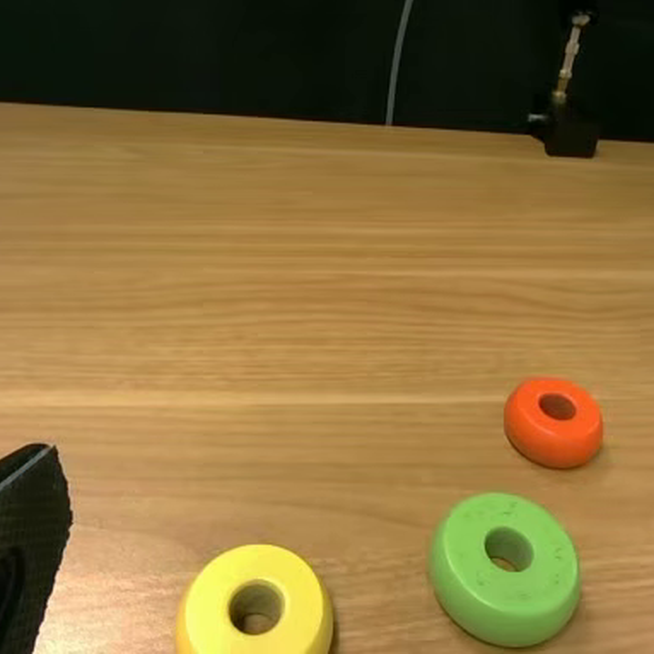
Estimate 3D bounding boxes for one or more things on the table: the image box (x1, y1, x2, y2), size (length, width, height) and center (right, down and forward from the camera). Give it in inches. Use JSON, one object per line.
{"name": "green ring", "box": [429, 493, 581, 647], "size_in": [1.9, 1.9, 0.8], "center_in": [2.4, 3.4, 9.5]}
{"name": "red ring", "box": [504, 377, 603, 468], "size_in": [1.6, 1.4, 0.8], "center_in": [3.9, 1.8, 11.8]}

